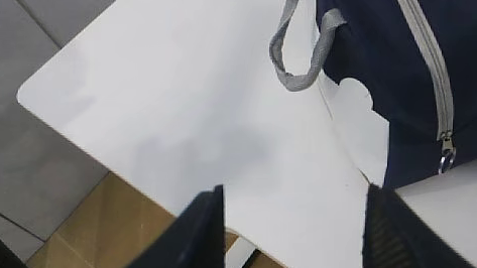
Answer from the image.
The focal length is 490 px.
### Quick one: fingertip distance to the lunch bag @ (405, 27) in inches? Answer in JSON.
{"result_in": 12.2}

